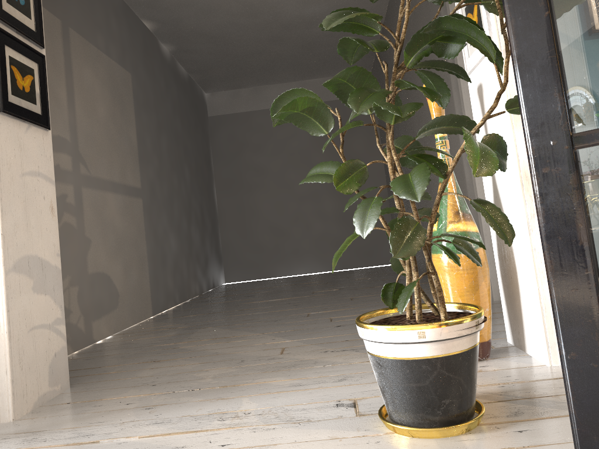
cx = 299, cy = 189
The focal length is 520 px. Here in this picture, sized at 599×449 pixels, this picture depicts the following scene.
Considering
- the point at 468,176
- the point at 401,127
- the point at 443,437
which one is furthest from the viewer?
the point at 401,127

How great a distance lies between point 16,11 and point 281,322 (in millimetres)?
2363

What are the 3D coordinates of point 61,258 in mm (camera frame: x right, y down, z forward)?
(-1487, 435, 3236)

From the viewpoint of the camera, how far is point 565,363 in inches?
37.0

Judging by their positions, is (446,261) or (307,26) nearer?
(446,261)

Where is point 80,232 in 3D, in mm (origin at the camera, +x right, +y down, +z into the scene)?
(-1491, 294, 3522)

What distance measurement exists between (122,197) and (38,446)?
2.90 meters

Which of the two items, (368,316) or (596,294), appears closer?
(596,294)

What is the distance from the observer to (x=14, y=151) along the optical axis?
83.7 inches

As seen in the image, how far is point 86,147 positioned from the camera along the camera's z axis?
3768 millimetres

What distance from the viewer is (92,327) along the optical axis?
3532mm

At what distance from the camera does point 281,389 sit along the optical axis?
6.28 feet

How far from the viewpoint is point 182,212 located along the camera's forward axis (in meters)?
6.05

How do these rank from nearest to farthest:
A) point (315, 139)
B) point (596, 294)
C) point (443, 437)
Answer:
point (596, 294)
point (443, 437)
point (315, 139)

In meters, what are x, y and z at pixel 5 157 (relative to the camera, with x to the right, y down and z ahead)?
(-1.17, -0.13, 2.06)

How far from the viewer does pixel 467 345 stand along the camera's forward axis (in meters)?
1.34

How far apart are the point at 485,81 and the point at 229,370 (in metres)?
1.65

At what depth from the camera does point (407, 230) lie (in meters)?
1.37

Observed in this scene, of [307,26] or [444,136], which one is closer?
[444,136]

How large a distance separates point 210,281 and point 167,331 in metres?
3.34

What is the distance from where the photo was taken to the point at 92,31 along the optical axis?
4.14 m

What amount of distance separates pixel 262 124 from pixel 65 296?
17.2 feet

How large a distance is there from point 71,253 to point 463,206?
2.53m
